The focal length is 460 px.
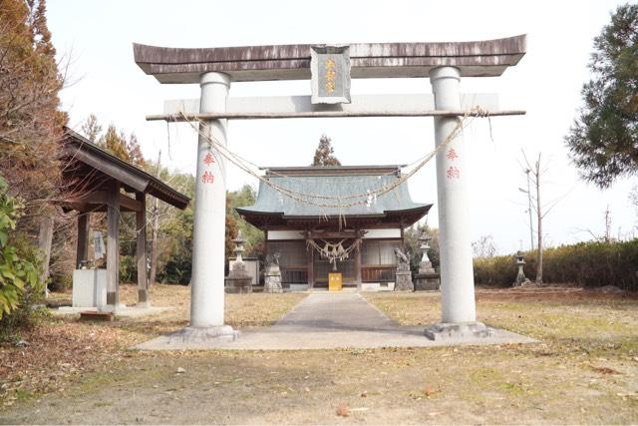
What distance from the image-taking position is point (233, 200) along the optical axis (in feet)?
166

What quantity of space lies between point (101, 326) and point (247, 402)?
6.23m

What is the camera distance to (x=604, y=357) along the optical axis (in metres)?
5.20

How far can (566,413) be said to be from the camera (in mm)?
3299

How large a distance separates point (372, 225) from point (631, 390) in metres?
22.7

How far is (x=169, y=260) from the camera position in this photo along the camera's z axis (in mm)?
30453

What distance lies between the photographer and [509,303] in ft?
44.6

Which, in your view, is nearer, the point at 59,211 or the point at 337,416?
the point at 337,416

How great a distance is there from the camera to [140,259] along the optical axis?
1295 centimetres

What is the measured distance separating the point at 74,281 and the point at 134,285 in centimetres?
1203

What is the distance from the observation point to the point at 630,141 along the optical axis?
13797 mm

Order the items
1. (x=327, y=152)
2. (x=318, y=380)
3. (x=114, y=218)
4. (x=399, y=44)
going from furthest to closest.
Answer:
(x=327, y=152), (x=114, y=218), (x=399, y=44), (x=318, y=380)

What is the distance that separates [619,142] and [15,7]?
17.8 metres

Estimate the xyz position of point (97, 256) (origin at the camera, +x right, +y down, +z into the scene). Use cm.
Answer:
(-603, 119, 1239)

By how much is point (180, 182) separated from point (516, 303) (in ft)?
88.1

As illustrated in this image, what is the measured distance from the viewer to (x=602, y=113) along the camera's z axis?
47.0 ft

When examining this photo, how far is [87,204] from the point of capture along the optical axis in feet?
42.5

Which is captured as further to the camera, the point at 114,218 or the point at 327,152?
the point at 327,152

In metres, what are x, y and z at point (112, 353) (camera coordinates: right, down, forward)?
(-2.76, 1.88, 6.09)

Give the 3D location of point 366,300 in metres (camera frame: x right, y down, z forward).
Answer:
(1.70, 3.16, 16.39)

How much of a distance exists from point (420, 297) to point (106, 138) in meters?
18.5

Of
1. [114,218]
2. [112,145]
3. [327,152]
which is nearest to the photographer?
[114,218]

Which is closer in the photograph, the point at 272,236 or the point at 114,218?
the point at 114,218
